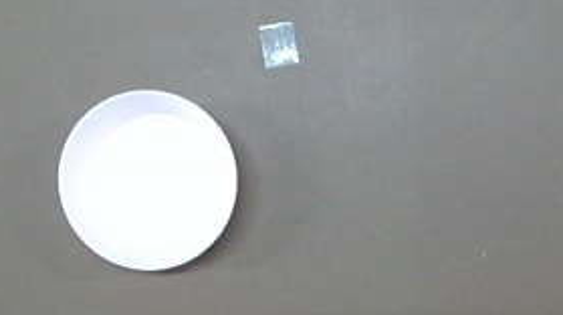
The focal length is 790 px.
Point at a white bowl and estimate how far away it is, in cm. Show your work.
Pixel: (146, 160)
Endpoints: (59, 180), (237, 180)
Size in the image = 237 - 59 = 178 px
Actual size ~ 12.4 cm
Distance from the camera = focal length * actual size / size in the image = 790 * 12.4 / 178 = 55.0 cm
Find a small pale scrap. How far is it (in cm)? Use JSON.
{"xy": [277, 37], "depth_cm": 55.2}
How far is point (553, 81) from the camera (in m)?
0.55
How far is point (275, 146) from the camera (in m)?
0.56
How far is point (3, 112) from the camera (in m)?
0.56
